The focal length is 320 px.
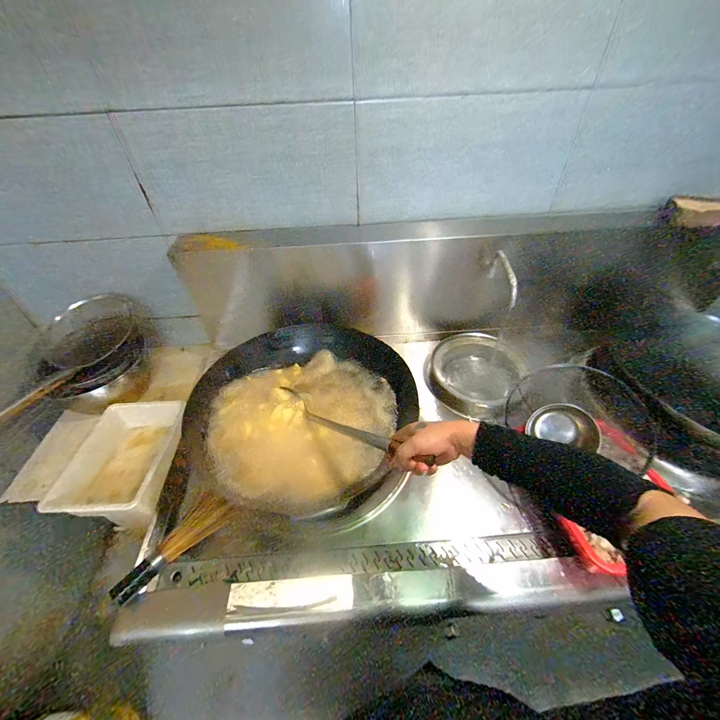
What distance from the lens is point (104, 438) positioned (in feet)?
2.962

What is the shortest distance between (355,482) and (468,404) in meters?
0.440

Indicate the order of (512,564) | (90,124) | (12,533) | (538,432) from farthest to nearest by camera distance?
(12,533), (90,124), (538,432), (512,564)

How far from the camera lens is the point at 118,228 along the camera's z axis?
1.011m

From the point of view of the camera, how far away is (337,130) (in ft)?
2.685

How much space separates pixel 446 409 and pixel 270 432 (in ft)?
1.829

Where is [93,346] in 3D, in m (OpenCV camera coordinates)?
(-0.904, -0.046, 1.082)

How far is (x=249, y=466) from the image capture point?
0.676m

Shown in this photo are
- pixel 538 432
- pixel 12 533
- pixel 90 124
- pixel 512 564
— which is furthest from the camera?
pixel 12 533

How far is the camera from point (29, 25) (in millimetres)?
707

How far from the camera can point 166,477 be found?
2.640ft

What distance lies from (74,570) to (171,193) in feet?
4.268

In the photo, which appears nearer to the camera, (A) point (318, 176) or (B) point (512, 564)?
(B) point (512, 564)

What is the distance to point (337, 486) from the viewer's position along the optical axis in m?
0.696

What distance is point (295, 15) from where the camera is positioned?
735 millimetres

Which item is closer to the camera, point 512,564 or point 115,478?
point 512,564

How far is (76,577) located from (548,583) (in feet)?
4.757

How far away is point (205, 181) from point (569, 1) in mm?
973

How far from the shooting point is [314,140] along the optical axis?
2.767ft

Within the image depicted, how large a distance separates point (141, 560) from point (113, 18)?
3.899 ft

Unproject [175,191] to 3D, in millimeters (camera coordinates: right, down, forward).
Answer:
(-551, -503, 954)

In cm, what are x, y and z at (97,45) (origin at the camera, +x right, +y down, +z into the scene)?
(-60.8, -72.8, 73.7)
